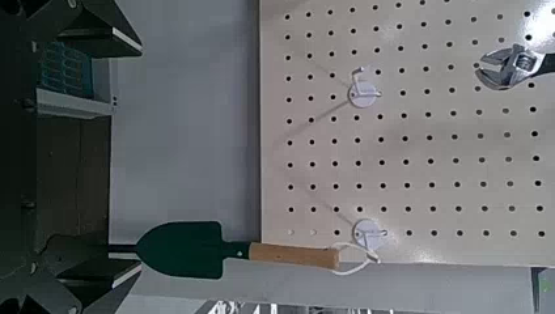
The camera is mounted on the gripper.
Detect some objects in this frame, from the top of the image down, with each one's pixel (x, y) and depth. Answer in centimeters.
- metal adjustable wrench: [517, 63]; 25.9 cm
- white hook: [361, 93]; 36.0 cm
- white pegboard: [378, 111]; 35.8 cm
- white hook: [368, 234]; 35.0 cm

